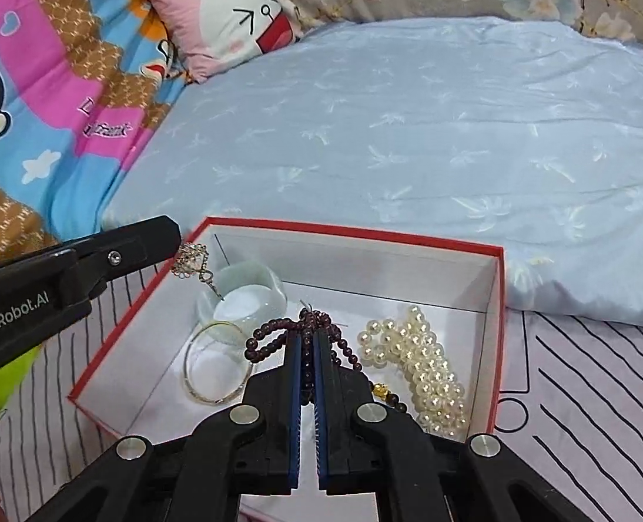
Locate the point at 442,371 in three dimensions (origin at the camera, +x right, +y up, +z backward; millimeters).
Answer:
(71, -65, -199)

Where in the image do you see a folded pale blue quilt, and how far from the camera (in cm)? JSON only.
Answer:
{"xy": [453, 140], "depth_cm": 35.8}

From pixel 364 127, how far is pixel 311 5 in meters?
0.696

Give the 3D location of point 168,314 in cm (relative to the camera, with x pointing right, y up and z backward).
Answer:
(-11.6, -4.1, -25.9)

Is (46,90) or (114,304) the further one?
(46,90)

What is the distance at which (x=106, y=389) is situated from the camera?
0.206 meters

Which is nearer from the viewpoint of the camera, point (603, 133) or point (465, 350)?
point (465, 350)

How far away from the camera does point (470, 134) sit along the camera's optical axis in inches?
14.28

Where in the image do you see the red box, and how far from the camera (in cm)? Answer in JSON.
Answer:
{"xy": [496, 328], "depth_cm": 18.0}

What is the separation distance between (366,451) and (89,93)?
64.2cm

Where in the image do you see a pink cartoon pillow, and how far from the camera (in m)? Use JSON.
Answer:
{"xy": [218, 12], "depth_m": 0.661}

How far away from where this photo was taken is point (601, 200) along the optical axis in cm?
25.6

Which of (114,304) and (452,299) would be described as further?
(114,304)

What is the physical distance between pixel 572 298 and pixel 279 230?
0.219 m

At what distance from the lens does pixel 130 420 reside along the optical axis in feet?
0.741

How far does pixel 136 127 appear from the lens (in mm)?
480

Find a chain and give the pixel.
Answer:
[191, 261]

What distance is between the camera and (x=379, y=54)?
2.082ft

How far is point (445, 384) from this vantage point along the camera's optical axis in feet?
0.629

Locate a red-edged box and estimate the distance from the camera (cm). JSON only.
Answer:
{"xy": [353, 234], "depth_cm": 24.7}

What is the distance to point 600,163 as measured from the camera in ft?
0.973

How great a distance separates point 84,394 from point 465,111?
0.488 meters
